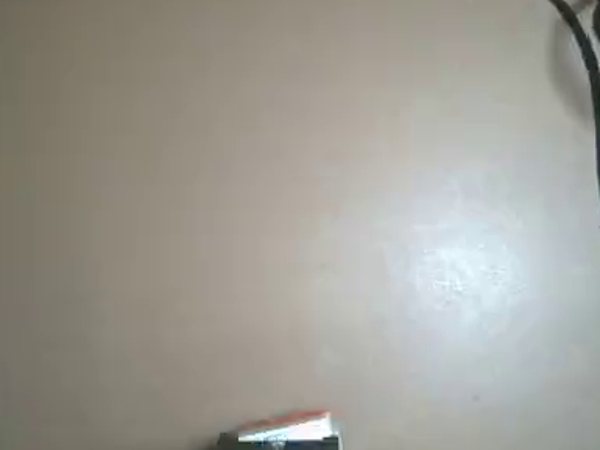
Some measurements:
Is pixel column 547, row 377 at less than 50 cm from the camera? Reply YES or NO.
YES
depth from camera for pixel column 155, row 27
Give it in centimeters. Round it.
28
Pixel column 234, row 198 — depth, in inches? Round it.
11
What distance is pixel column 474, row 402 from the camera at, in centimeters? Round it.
25
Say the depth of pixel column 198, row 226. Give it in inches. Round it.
11
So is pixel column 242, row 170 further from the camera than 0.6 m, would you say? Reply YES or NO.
NO
